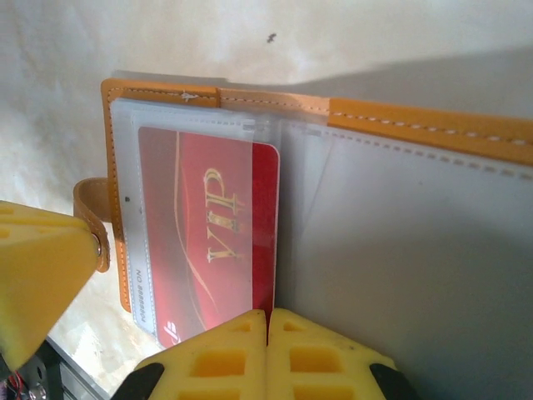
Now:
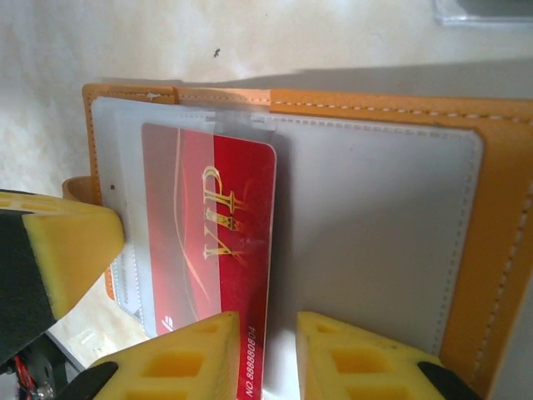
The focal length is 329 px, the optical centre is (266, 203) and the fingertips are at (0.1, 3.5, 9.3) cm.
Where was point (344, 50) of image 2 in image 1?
[435, 40]
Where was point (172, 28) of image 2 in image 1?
[217, 8]
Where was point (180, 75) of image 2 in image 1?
[221, 62]
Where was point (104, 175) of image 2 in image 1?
[122, 180]
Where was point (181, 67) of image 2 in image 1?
[224, 52]
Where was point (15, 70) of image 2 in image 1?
[13, 49]
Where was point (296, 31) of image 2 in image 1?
[376, 16]
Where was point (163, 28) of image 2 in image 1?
[205, 8]
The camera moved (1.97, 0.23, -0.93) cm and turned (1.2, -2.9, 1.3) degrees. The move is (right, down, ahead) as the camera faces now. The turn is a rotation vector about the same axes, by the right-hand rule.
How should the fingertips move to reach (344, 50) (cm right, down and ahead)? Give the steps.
Same point in image 1: (435, 40)
Lens distortion: small
With the camera's turn undone = (435, 40) rotated by (-1.2, 2.9, -1.3) degrees = (451, 40)
Shift in x = 451 - 344 = 107 px
Pixels from centre = 451 - 266 = 185 px
Depth = (focal length * move right - pixels from centre * move ahead) / shift = (329 * 1.97 - 185 * (-0.93)) / 107 = (648.13 - (-172.05)) / 107 = 820.18 / 107 = 7.7 cm
Right of the camera = (x - centre x) * depth / focal length = (344 - 266) * 7.7 / 329 = 1.8 cm
Down from the camera = (y - centre y) * depth / focal length = (50 - 203) * 7.7 / 329 = -3.6 cm
From the fingertips = (right, down, depth) - fingertips = (1.8, -3.6, 7.7) - (0.1, 3.5, 9.3) = (1.7, -7.1, -1.6) cm
Between the fingers? no
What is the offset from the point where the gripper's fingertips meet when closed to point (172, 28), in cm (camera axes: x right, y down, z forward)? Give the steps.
Same point in image 1: (217, 8)
Lens distortion: small
With the camera's turn undone = (217, 8) rotated by (-1.2, 2.9, -1.3) degrees = (230, 19)
Shift in x = 230 - 172 = 58 px
Pixels from centre = 230 - 266 = -36 px
Depth = (focal length * move right - pixels from centre * move ahead) / shift = (329 * 1.97 - (-36) * (-0.93)) / 58 = (648.13 - 33.48) / 58 = 614.65 / 58 = 10.6 cm
Right of the camera = (x - centre x) * depth / focal length = (172 - 266) * 10.6 / 329 = -3.0 cm
Down from the camera = (y - centre y) * depth / focal length = (28 - 203) * 10.6 / 329 = -5.6 cm
From the fingertips = (right, down, depth) - fingertips = (-3.0, -5.6, 10.6) - (0.1, 3.5, 9.3) = (-3.1, -9.1, 1.3) cm
Between the fingers? no
